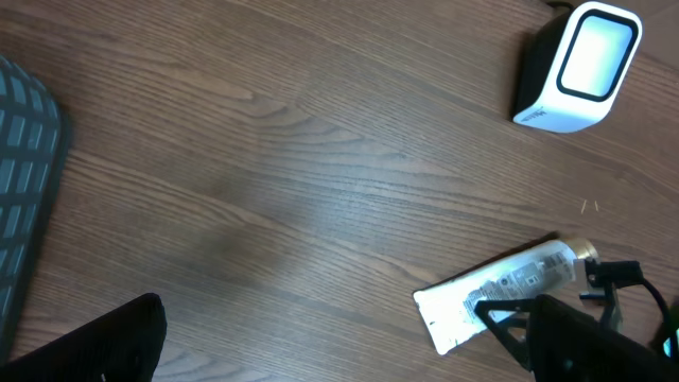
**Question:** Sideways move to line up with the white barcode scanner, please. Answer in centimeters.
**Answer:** Roughly 25.6 cm right.

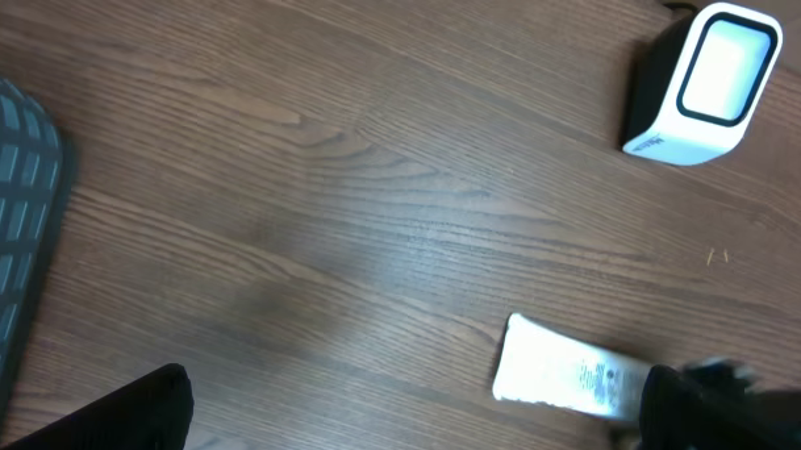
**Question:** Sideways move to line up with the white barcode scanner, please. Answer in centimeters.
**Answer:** Roughly 25.3 cm right.

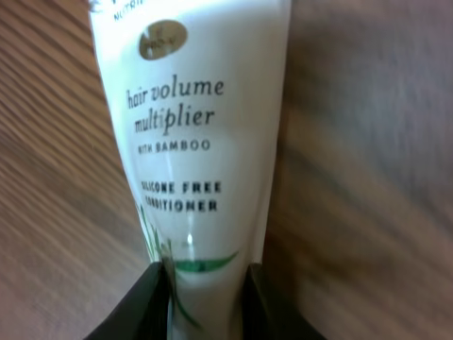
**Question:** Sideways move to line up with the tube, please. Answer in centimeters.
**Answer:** Roughly 0.4 cm left.

